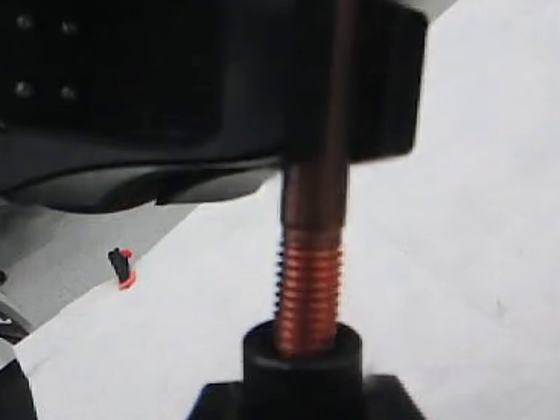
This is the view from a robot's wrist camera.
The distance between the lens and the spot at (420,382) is 0.437 meters.
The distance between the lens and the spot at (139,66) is 0.120 meters.
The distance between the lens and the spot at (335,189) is 0.100 meters.
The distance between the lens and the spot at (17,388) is 0.670 meters.
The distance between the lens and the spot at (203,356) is 0.567 meters.
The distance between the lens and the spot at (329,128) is 0.098 meters.
